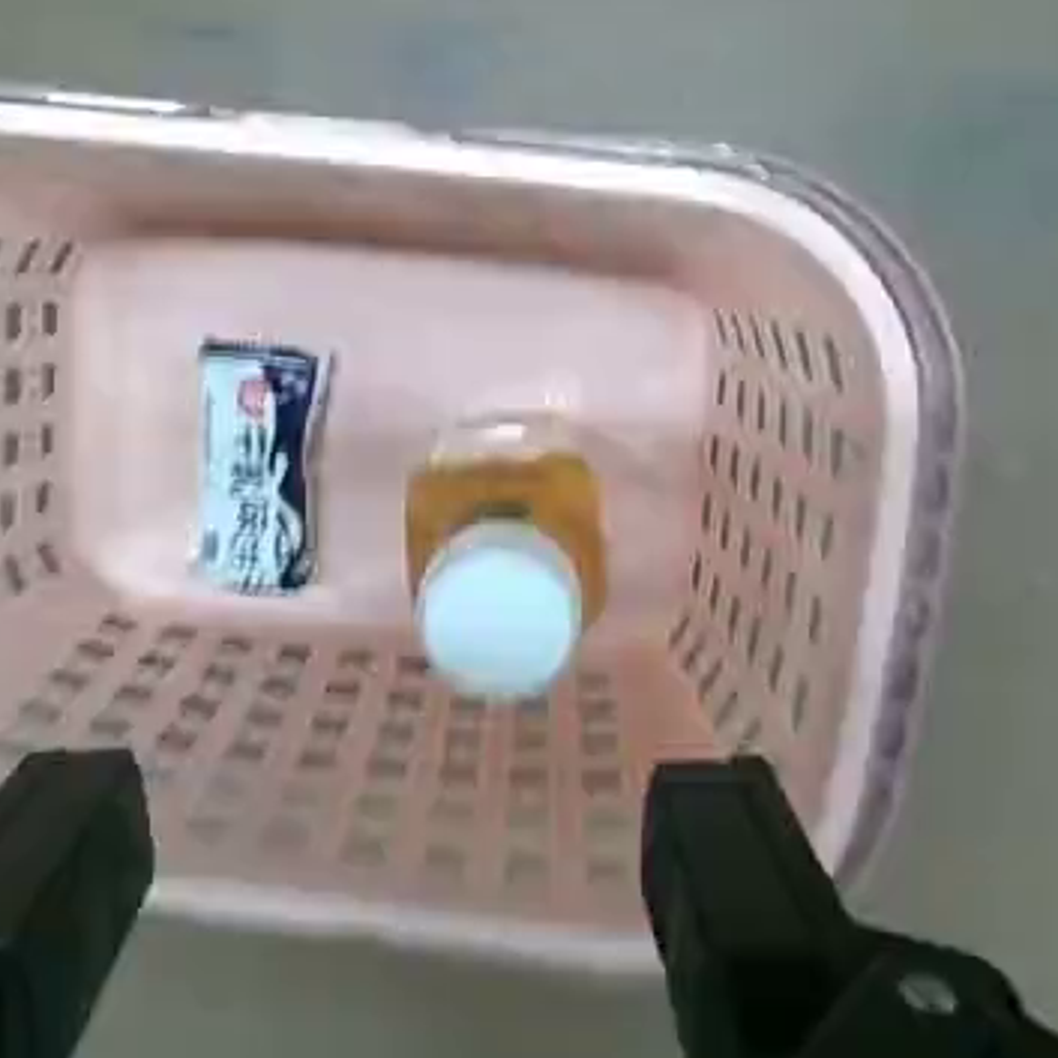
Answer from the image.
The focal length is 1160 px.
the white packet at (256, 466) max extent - 9 centimeters
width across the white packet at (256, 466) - 4 centimeters
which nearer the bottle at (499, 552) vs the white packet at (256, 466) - the bottle
